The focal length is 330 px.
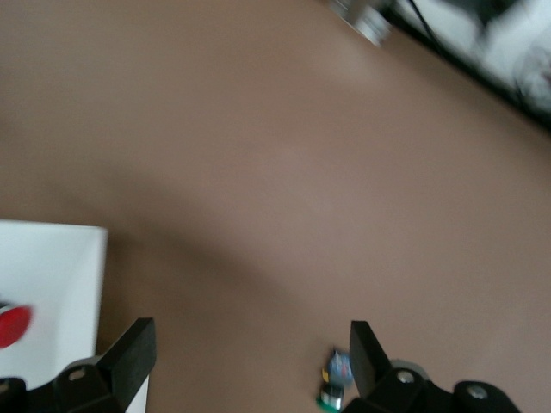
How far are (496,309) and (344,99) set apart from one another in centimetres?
37.4

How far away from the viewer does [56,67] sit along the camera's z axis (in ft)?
1.528

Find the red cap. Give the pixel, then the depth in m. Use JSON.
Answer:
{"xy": [13, 325], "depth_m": 0.353}

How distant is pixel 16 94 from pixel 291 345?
52.3 cm

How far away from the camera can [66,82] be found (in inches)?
18.34

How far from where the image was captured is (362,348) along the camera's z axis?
0.411 feet

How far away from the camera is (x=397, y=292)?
0.474m

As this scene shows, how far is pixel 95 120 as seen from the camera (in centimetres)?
46.6

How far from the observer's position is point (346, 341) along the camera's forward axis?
47.0 cm

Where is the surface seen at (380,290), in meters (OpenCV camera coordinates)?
(0.147, 0.118, 0.473)

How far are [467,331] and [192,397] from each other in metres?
0.402

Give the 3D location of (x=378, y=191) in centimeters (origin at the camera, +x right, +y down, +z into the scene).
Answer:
(14.4, -2.3, 47.5)

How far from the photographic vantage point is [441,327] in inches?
18.69

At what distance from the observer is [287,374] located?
46.7 centimetres

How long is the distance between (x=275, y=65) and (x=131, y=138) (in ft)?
0.748

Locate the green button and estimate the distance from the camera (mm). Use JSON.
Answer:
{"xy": [336, 384], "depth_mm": 442}
